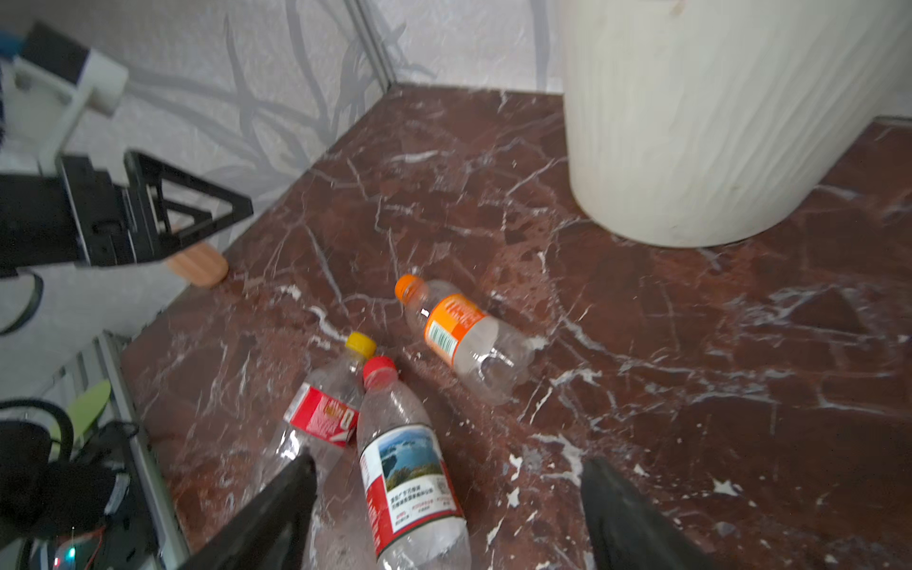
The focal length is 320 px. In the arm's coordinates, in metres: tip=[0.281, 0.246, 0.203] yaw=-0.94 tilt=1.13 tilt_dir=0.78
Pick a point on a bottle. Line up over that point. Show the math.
Bottle: pixel (416, 517)
Where the gripper would land: (519, 514)
Offset right in the picture ≈ -0.055 m
Offset up in the picture ≈ -0.003 m
Picture right, in the arm's axes = (cos(yaw), sin(yaw)) = (cos(-0.94), sin(-0.94)) = (0.590, -0.808)
Picture up, in the arm's axes = (-sin(yaw), cos(yaw)) = (0.808, 0.590)
Move = offset right × picture right + offset up × picture up = -0.055 × (0.590, -0.808) + (-0.003) × (0.808, 0.590) = (-0.035, 0.043) m
Goal = tip + move = (0.281, 0.246) + (-0.035, 0.043) = (0.246, 0.289) m
Distance to move = √((-0.035)² + 0.043²) = 0.055 m
Lined up before moving (within 0.02 m)? 0.055 ≥ 0.02, so no
